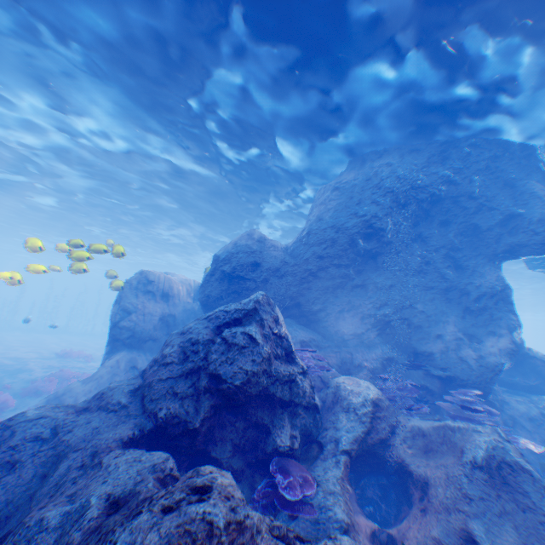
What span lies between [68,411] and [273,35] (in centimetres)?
1091

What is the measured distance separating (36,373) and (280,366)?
66.0 feet

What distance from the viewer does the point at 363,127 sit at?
36.2 feet

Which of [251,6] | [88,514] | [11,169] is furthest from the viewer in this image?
[11,169]

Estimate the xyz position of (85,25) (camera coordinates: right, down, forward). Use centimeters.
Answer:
(-574, -760, 838)

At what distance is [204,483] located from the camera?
9.46 ft

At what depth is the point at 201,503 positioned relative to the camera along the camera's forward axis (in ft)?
8.30

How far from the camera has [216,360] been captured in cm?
502

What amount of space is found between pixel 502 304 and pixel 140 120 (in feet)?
54.9

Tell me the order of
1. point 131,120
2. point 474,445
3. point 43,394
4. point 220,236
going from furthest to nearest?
1. point 220,236
2. point 43,394
3. point 131,120
4. point 474,445

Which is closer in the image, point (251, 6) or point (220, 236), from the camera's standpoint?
point (251, 6)

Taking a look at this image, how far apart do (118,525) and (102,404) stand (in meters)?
3.67

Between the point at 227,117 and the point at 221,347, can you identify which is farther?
the point at 227,117

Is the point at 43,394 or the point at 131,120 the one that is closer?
the point at 131,120

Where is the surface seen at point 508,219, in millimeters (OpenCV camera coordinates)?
(9166, -2065, 10570)

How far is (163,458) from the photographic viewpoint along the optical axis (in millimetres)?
3699

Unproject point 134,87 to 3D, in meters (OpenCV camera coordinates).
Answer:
(-5.28, -7.10, 10.45)

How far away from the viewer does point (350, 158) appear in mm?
13062

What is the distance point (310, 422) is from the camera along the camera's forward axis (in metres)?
5.90

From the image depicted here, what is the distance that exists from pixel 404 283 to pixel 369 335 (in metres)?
2.52

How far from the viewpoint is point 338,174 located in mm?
14398

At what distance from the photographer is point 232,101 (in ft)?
34.7

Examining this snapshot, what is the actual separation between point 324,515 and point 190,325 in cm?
425
